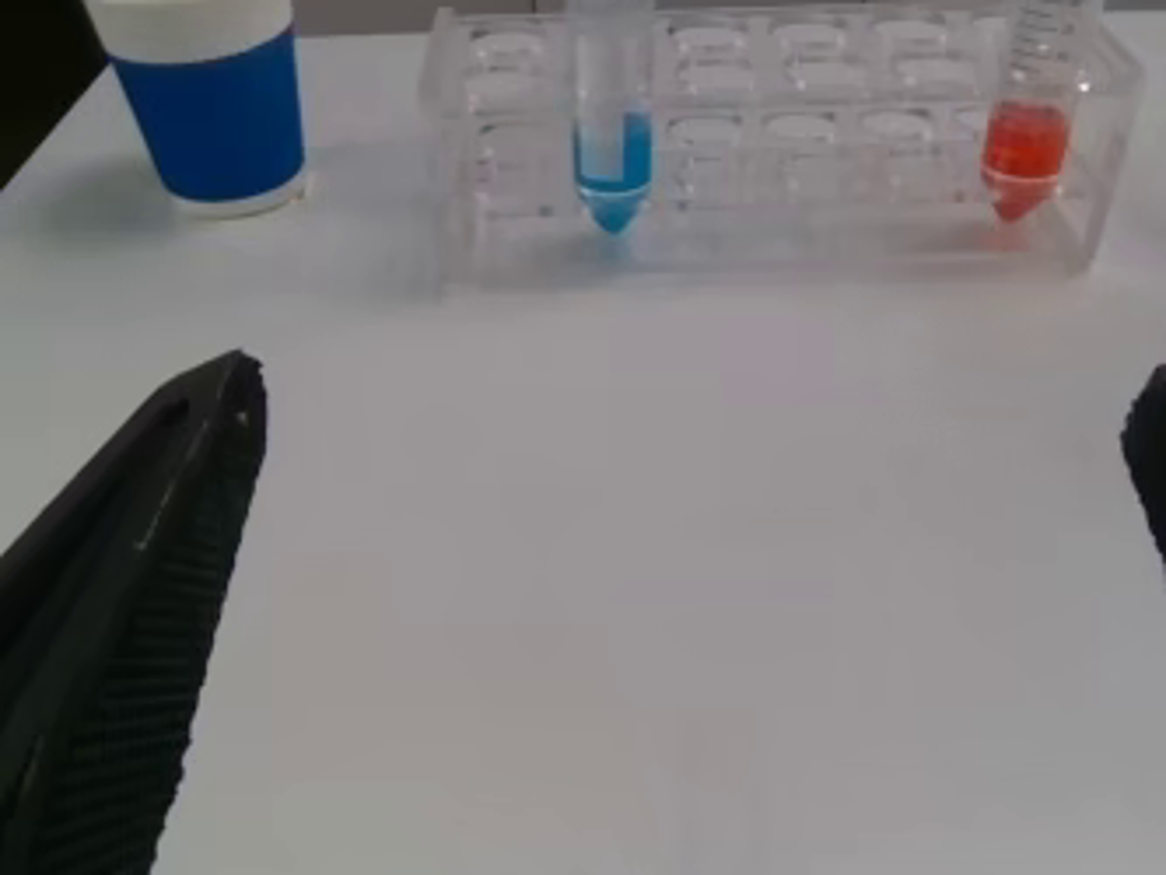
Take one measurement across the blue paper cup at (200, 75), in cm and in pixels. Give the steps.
Physical size ≈ 6.3 cm
Edges: (121, 82), (292, 69)
Size in pixels = √((292 - 121)² + (82 - 69)²) = 171 px
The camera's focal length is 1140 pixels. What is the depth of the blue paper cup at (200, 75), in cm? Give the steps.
Distance from the camera = focal length × physical size / size in pixels = 1140 × 6.3 / 171 = 42.0 cm
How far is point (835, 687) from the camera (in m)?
0.28
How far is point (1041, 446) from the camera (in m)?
0.34
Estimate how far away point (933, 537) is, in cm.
31.3
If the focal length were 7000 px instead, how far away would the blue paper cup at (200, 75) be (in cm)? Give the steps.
Distance from the camera = focal length × physical size / size in pixels = 7000 × 6.3 / 171 = 257.9 cm
